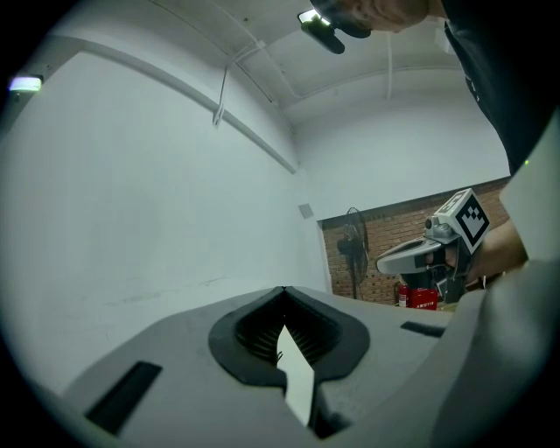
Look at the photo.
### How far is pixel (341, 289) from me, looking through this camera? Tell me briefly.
Roughly 168 cm from the viewpoint.

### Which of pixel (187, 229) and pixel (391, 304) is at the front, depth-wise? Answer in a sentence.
Pixel (187, 229) is closest.

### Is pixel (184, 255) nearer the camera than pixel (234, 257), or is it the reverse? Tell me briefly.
Pixel (184, 255), it seems.

